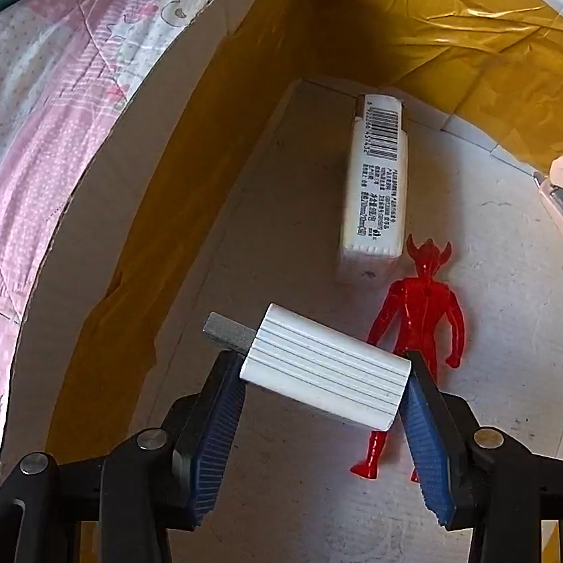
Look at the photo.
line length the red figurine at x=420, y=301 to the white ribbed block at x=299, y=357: 101 mm
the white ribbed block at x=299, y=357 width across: 21 mm
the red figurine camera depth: 188 mm
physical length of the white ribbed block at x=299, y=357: 41 mm
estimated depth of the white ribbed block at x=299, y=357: 102 mm
